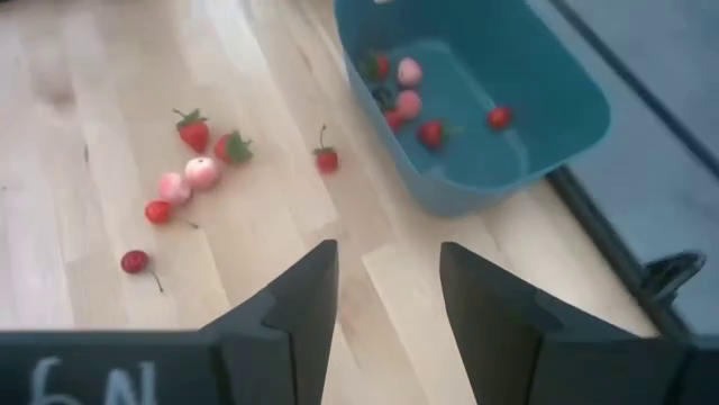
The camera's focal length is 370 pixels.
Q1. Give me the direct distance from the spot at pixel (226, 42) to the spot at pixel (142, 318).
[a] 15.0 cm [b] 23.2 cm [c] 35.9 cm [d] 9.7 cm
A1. c

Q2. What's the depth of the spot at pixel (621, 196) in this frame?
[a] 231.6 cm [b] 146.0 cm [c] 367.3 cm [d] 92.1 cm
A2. b

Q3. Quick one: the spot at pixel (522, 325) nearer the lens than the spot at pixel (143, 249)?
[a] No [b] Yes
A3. b

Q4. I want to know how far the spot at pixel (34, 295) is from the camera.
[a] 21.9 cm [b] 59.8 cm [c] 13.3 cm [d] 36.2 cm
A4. d

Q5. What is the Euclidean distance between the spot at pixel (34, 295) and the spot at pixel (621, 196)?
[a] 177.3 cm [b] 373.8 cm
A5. a

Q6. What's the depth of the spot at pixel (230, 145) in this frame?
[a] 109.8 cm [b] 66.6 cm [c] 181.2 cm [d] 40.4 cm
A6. d

